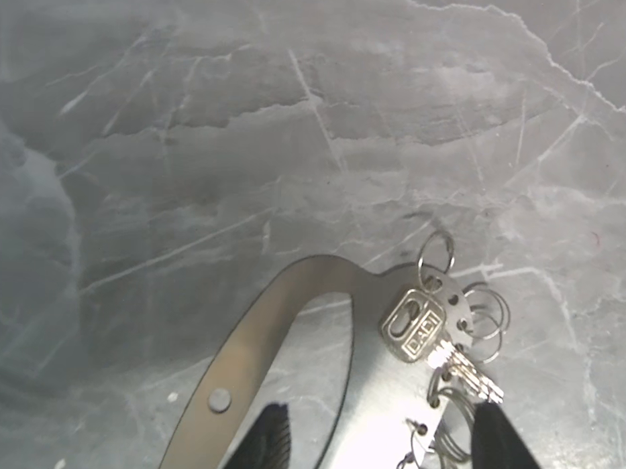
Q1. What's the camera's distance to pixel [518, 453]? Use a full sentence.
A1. The camera is separated from pixel [518, 453] by 76 millimeters.

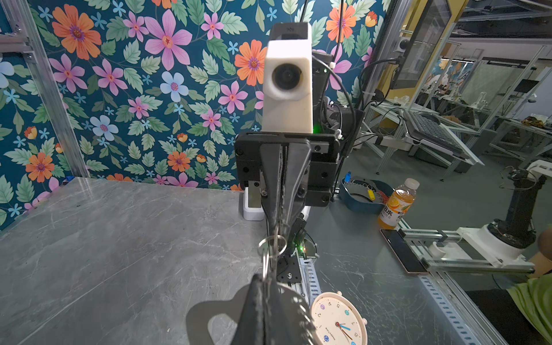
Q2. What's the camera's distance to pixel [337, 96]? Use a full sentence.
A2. The camera is separated from pixel [337, 96] by 680 millimeters.

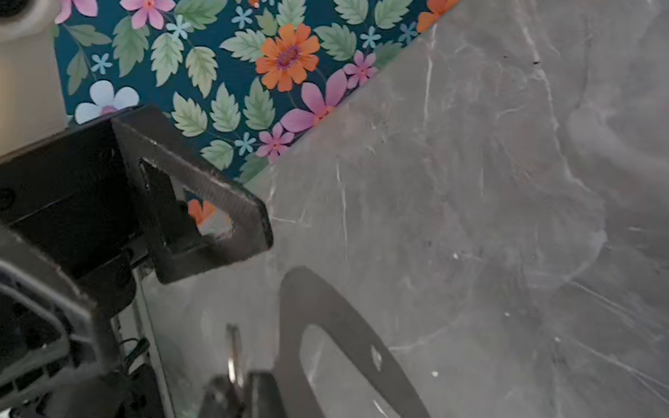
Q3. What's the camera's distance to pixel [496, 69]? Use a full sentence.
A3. The camera is separated from pixel [496, 69] by 672 millimeters.

